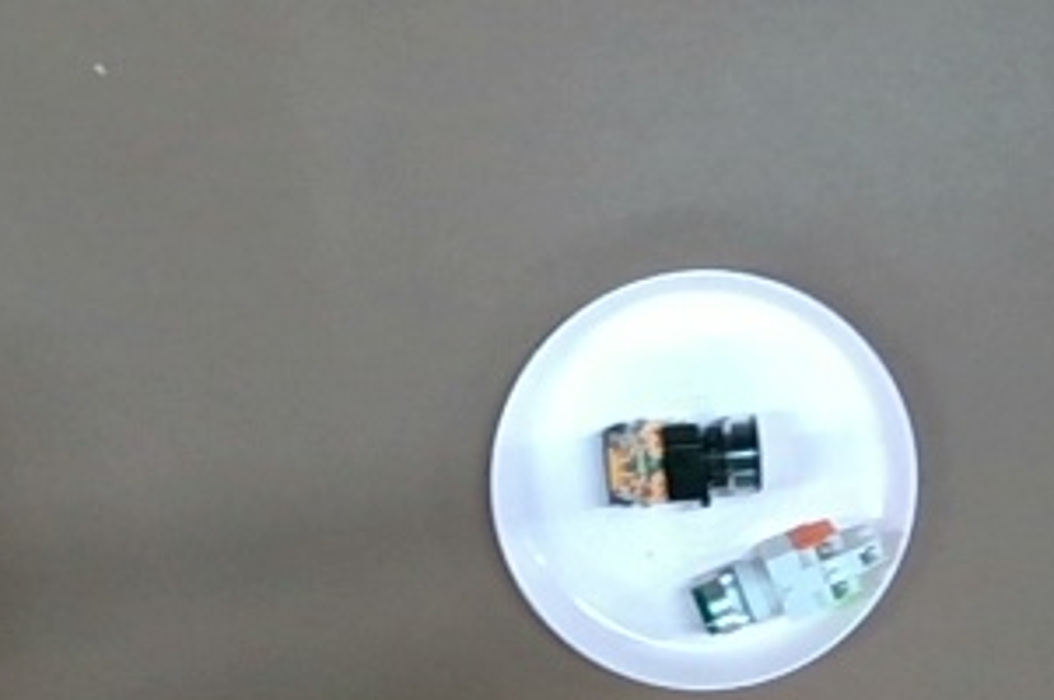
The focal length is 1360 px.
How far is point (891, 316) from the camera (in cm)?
59.6
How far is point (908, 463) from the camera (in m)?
0.59
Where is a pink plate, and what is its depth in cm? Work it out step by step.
Location: (768, 362)
Endpoints: (491, 481), (915, 481)
Size in the image = 915 - 491 = 424 px
Physical size ≈ 18.6 cm
Depth = focal length * physical size / size in the image = 1360 * 18.6 / 424 = 59.7 cm
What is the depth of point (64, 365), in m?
0.61
